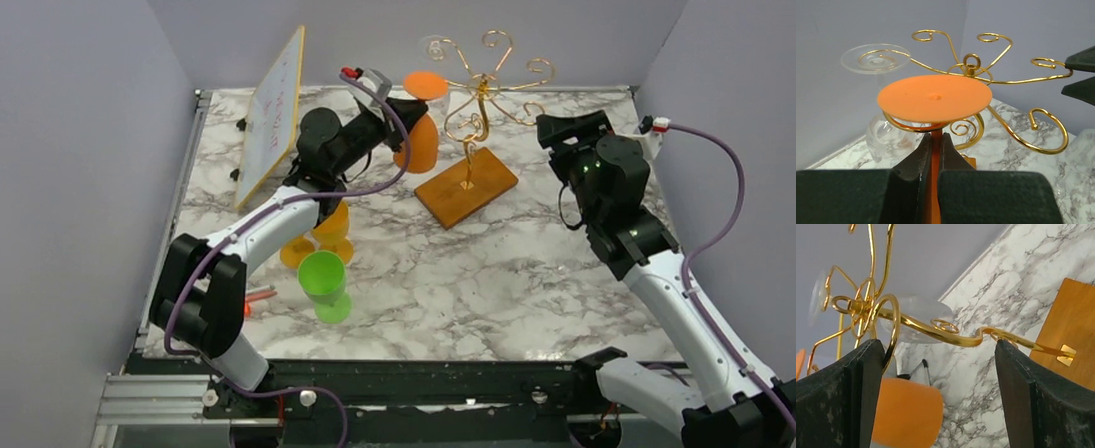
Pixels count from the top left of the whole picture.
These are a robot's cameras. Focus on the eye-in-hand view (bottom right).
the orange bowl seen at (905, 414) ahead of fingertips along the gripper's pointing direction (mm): 33
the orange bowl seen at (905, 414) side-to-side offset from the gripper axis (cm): left 4.2
